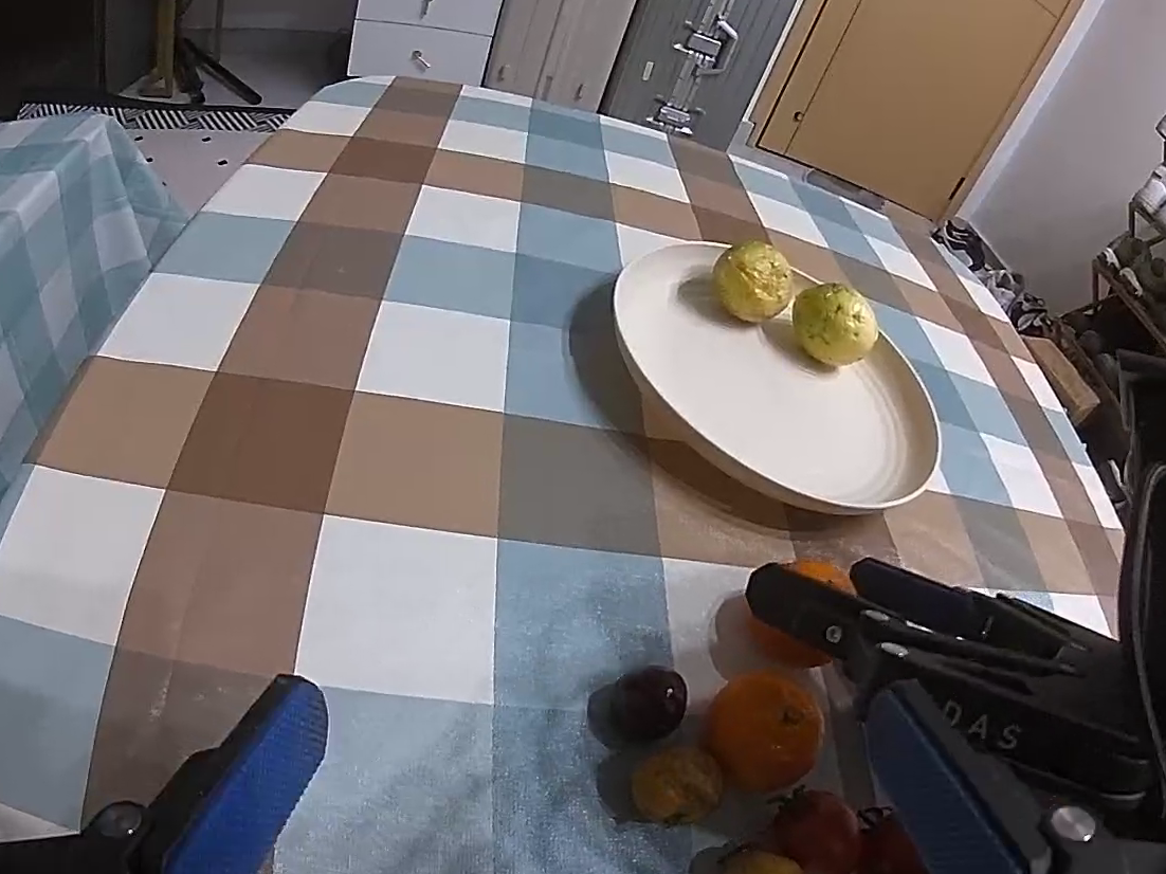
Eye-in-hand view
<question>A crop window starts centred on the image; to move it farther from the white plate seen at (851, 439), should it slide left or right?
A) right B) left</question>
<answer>B) left</answer>
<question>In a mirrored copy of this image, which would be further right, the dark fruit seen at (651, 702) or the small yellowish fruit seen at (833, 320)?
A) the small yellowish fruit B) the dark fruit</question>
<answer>B) the dark fruit</answer>
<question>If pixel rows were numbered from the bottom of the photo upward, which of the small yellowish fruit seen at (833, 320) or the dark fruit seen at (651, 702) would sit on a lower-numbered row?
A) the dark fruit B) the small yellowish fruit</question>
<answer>A) the dark fruit</answer>
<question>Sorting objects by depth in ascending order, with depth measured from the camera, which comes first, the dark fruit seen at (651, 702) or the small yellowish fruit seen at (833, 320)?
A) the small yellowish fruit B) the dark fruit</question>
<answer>B) the dark fruit</answer>
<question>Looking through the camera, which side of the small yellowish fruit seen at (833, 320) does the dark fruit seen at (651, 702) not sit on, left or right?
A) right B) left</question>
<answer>A) right</answer>
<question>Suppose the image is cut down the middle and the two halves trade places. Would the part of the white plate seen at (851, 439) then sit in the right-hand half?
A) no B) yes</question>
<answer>A) no</answer>
